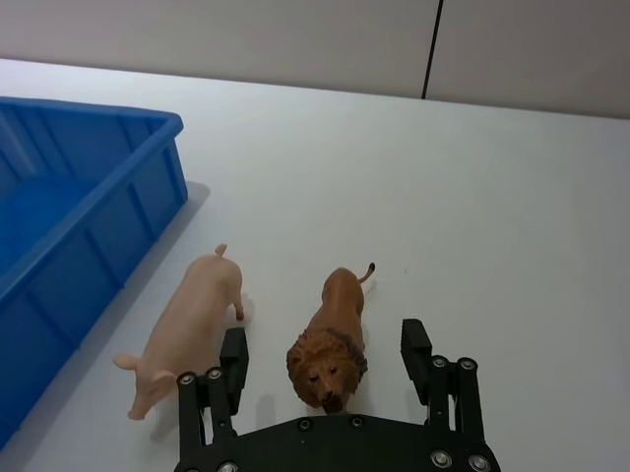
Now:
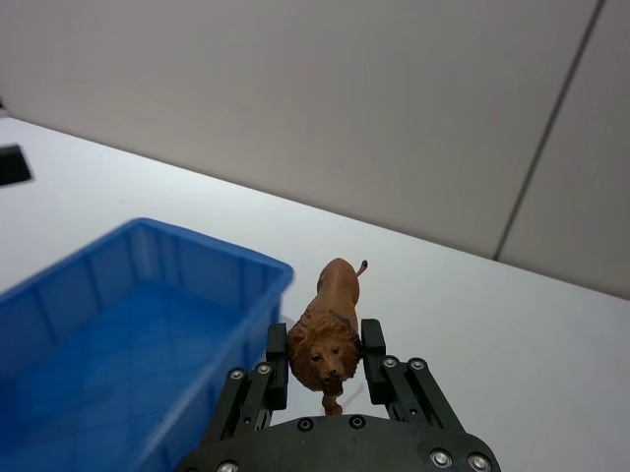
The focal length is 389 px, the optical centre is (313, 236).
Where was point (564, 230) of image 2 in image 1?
[486, 45]
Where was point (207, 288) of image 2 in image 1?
[99, 168]
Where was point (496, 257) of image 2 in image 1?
[423, 95]
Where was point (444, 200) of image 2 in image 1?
[358, 38]
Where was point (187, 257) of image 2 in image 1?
[64, 135]
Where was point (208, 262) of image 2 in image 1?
[87, 134]
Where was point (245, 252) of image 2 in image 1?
[124, 111]
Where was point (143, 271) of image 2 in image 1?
[23, 166]
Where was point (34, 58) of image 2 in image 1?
out of view
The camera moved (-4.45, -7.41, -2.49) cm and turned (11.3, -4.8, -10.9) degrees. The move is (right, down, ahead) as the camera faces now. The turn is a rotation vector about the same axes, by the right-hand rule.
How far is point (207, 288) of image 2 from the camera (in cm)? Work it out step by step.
Same point in image 1: (99, 168)
Lens distortion: small
Without the rotation = (99, 168) rotated by (-11.3, 4.8, 10.9) degrees = (152, 212)
Shift in y = 212 - 288 = -76 px
Pixels from centre = 212 - 236 = -24 px
Depth = (focal length × move down - pixels from centre × move ahead) / shift = (389 × (-7.41) - (-24) × (-2.49)) / (-76) = (-2882.49 - 59.76) / (-76) = -2942.25 / (-76) = 38.7 cm
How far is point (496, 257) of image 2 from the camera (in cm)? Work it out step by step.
Same point in image 1: (423, 95)
Lens distortion: small
Without the rotation = (423, 95) rotated by (-11.3, 4.8, 10.9) degrees = (471, 199)
Shift in y = 199 - 257 = -58 px
Pixels from centre = 199 - 236 = -37 px
Depth = (focal length × move down - pixels from centre × move ahead) / shift = (389 × (-7.41) - (-37) × (-2.49)) / (-58) = (-2882.49 - 92.13) / (-58) = -2974.62 / (-58) = 51.3 cm
